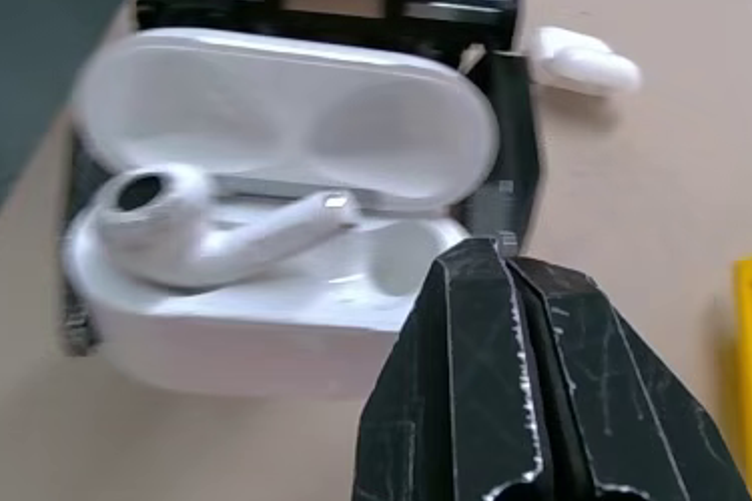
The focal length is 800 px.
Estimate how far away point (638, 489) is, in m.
0.059
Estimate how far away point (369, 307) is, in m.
0.109
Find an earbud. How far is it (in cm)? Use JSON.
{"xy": [161, 237], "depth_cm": 9.9}
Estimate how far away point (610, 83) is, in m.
0.400
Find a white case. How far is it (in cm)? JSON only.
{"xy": [289, 119], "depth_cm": 11.1}
